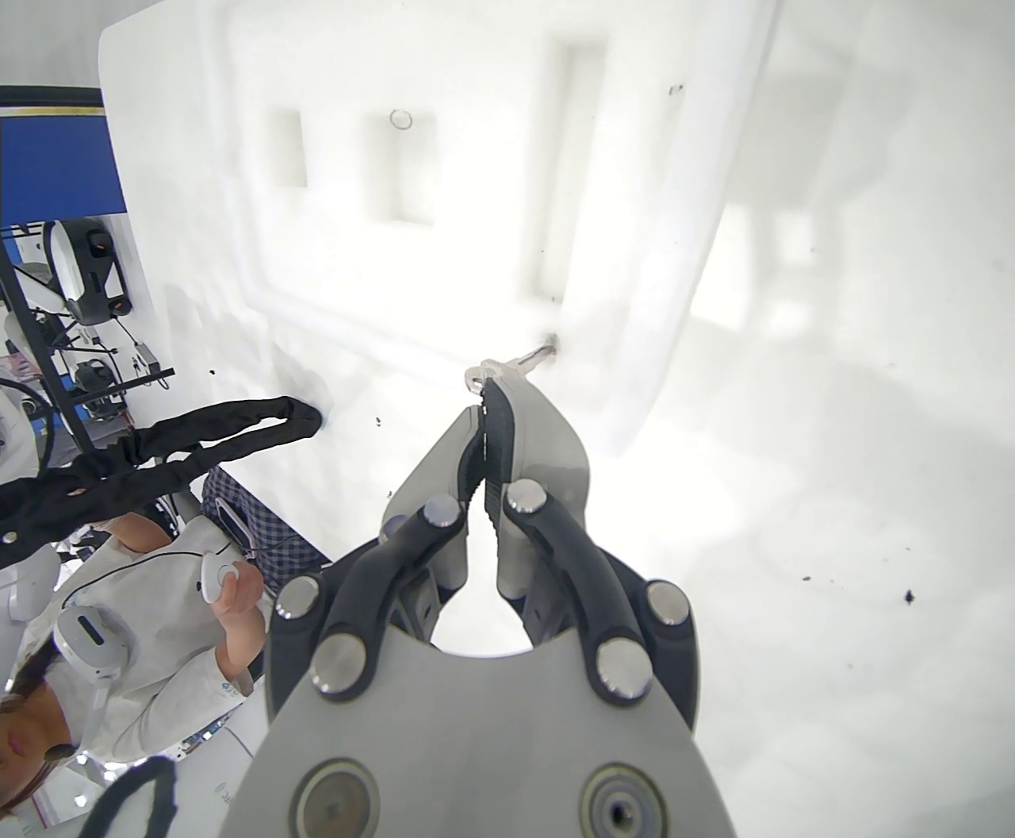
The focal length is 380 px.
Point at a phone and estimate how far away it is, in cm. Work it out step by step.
Position in the image: (231, 522)
Endpoints: (216, 498), (252, 552)
Size in pixels = sqrt((252 - 216)^2 + (552 - 498)^2) = 65 px
Physical size ≈ 14.7 cm
Distance from the camera = focal length * physical size / size in pixels = 380 * 14.7 / 65 = 85.9 cm
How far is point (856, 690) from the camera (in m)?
0.184
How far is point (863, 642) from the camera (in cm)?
17.4
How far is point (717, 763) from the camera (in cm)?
26.8
